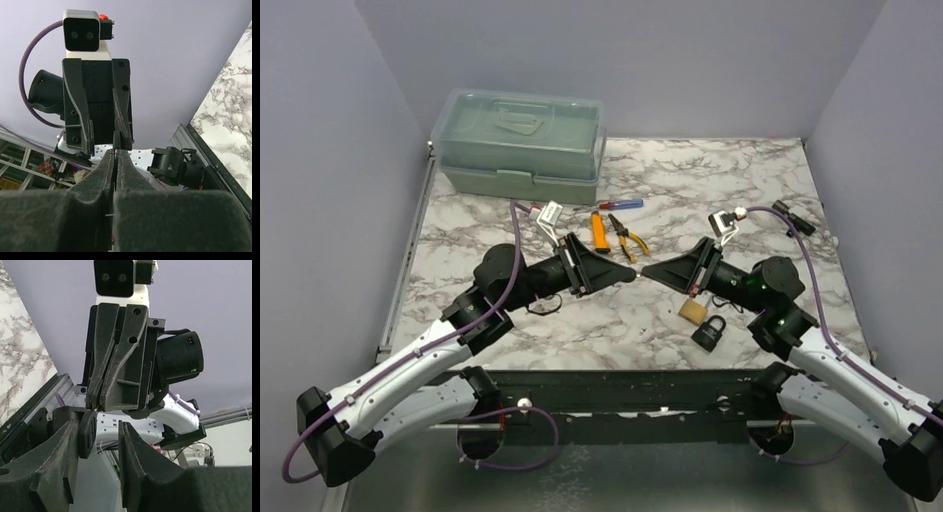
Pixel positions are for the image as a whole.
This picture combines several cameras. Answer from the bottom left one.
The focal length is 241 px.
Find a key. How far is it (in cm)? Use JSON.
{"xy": [88, 433], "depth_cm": 14.0}
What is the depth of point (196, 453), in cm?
81.3
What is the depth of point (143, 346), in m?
0.238
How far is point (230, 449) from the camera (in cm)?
292.0
